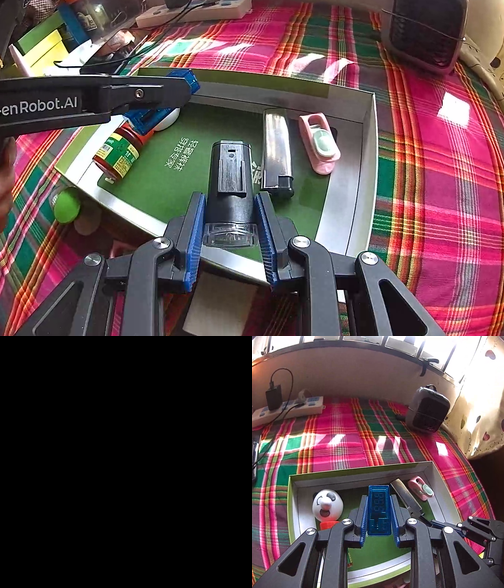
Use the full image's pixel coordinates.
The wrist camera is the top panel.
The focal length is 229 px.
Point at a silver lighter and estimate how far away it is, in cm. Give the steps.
Pixel: (278, 149)
Edge pixels: (263, 154), (290, 154)
Size in the image = 290 - 263 = 27 px
Real size ≈ 2.0 cm
Distance from the camera = focal length · real size / size in the image = 229 · 2.0 / 27 = 17.0 cm
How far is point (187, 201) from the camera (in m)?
0.163
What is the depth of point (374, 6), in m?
0.321
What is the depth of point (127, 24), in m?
0.527
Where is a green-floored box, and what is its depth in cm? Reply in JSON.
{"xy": [370, 130], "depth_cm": 14.3}
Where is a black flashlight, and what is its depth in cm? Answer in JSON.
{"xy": [230, 178], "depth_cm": 12.0}
